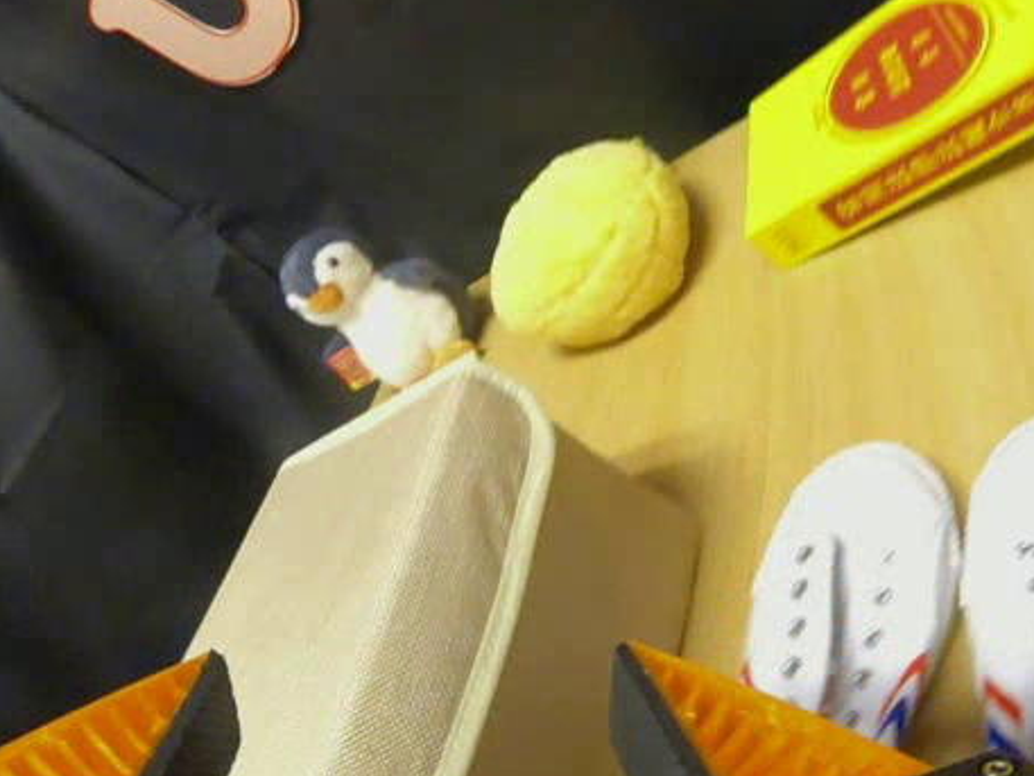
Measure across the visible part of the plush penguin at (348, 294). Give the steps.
Physical size ≈ 19.0 cm
Endpoints: (284, 264), (467, 352)
Size in pixels = √((467 − 284)² + (352 − 264)²) = 203 px
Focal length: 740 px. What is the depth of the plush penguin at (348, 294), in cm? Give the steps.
Depth = focal length × physical size ÷ size in pixels = 740 × 19.0 ÷ 203 = 69.3 cm
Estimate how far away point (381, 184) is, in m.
1.00
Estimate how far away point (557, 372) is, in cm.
57.3
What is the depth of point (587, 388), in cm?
52.0
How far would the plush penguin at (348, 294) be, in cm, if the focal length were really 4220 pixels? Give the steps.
Depth = focal length × physical size ÷ size in pixels = 4220 × 19.0 ÷ 203 = 395.0 cm
